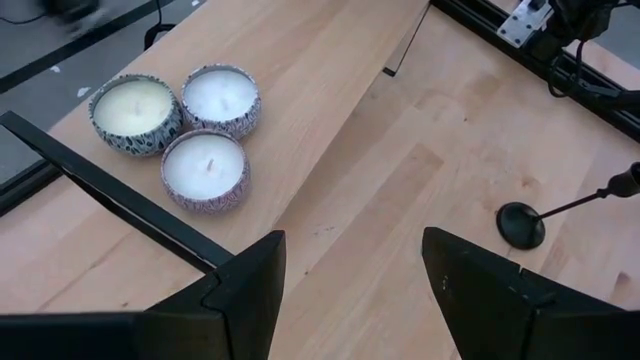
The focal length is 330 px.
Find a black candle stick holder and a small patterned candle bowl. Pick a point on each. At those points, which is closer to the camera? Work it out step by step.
Black candle stick holder: pixel (518, 219), depth ~ 44.4 cm
Small patterned candle bowl: pixel (134, 105), depth ~ 24.5 cm
Comparison: 24.5 < 44.4
Answer: small patterned candle bowl
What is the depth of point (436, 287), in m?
0.097
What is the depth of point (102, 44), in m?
1.497
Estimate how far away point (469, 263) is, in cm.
7.8
